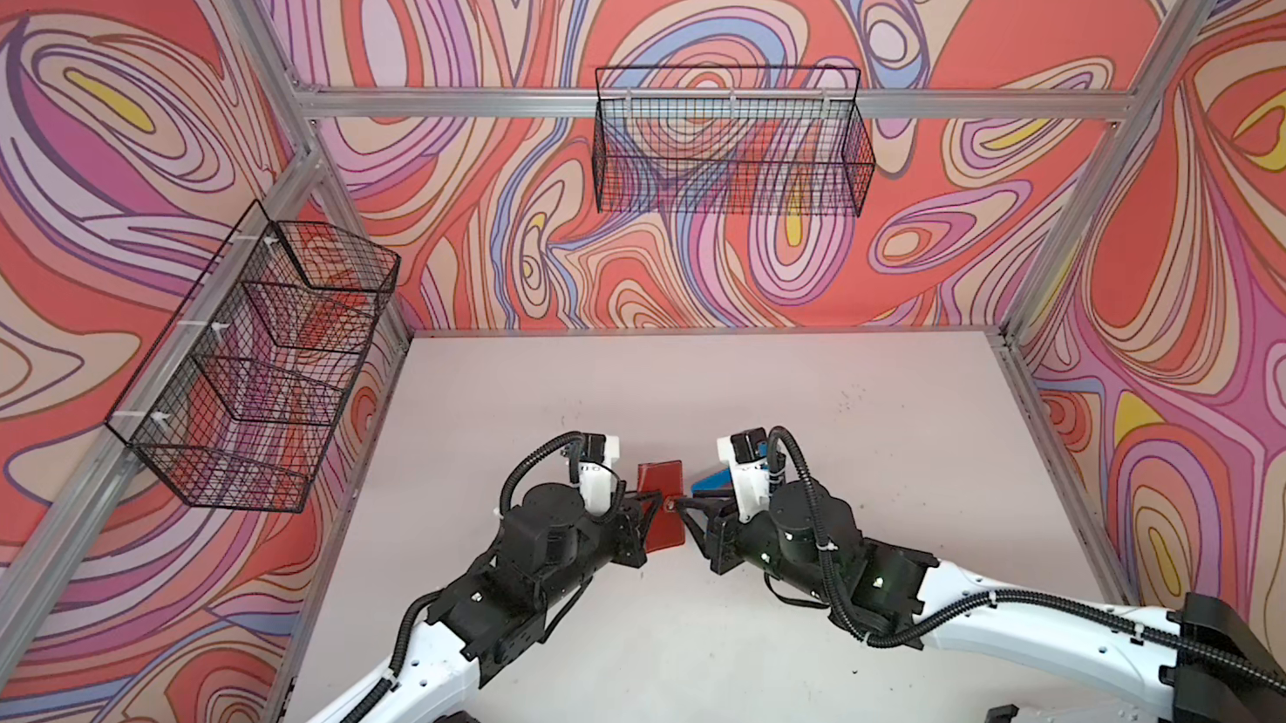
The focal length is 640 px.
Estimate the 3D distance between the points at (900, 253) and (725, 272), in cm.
31.9
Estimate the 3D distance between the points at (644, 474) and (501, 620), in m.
0.247
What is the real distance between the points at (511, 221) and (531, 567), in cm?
72.5
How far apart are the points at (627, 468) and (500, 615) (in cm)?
24.0
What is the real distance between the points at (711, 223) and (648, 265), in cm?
14.6
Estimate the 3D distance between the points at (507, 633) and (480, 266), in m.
0.789
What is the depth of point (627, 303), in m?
1.236
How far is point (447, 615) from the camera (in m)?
0.547
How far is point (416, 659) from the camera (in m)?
0.510
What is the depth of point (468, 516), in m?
0.568
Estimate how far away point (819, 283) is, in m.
1.212
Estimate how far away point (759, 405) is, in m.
1.127
